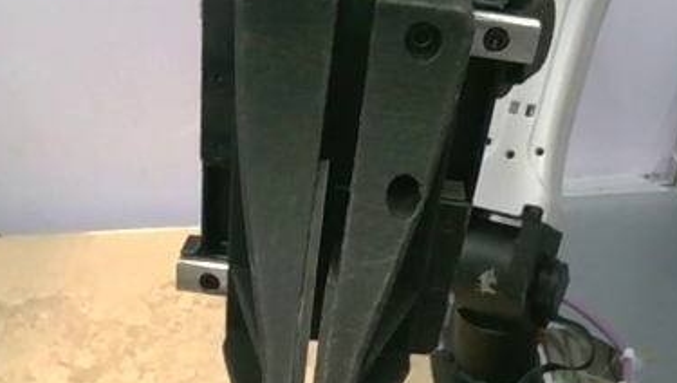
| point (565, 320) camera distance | 61.5 cm. |
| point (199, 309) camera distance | 67.9 cm. |
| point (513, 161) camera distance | 49.6 cm. |
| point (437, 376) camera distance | 57.6 cm. |
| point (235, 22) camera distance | 17.0 cm. |
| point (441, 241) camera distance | 20.0 cm. |
